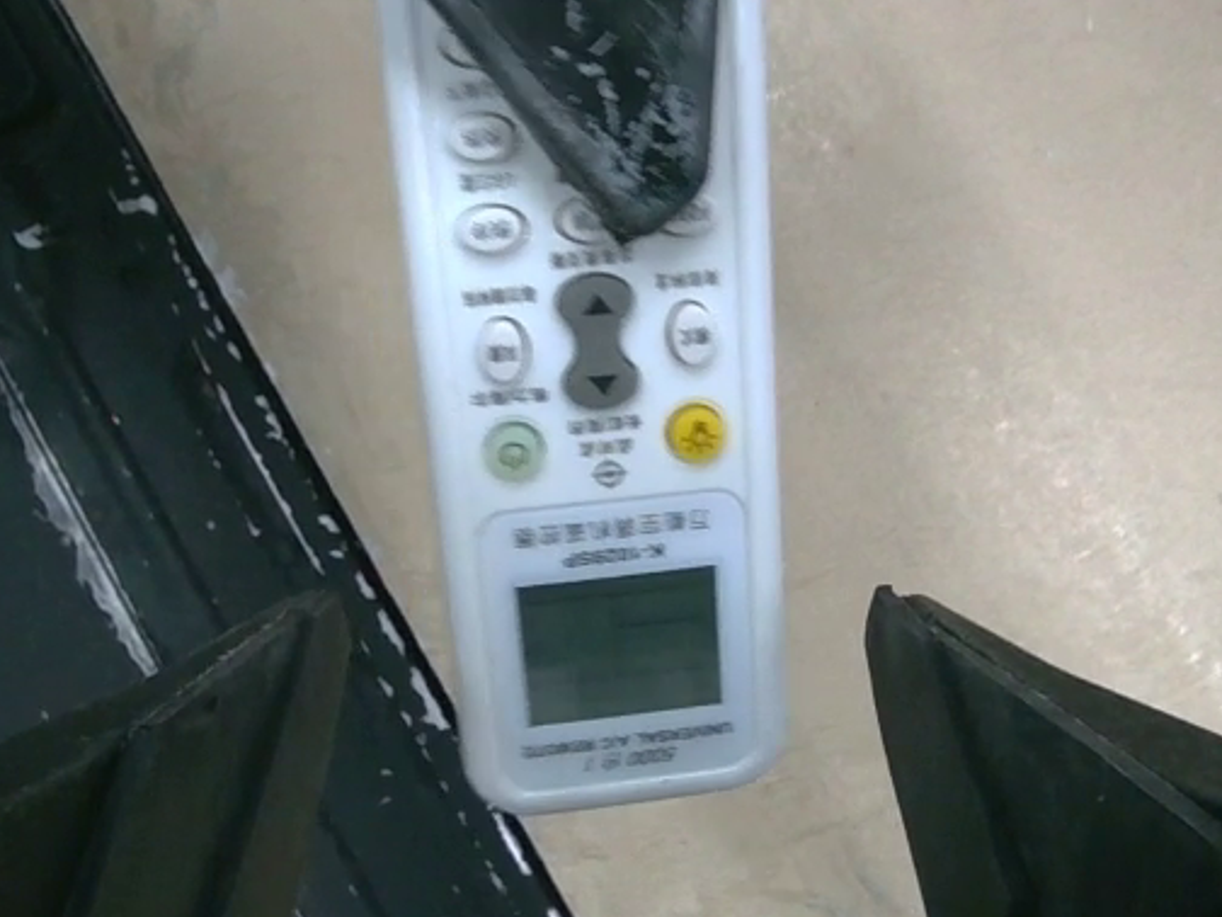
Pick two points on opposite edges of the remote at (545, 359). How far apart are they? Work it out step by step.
Actual size ≈ 4.8 cm
Opposite edges: (421, 374), (773, 334)
Size in pixels = √((773 − 421)² + (374 − 334)²) = 354 px
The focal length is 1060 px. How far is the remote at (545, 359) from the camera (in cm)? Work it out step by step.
Distance = focal length × actual size / size in pixels = 1060 × 4.8 / 354 = 14.4 cm
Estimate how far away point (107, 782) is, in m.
0.08
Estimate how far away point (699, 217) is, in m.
0.14
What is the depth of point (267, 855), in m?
0.11
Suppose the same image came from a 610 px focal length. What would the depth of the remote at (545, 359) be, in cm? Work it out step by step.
Distance = focal length × actual size / size in pixels = 610 × 4.8 / 354 = 8.3 cm
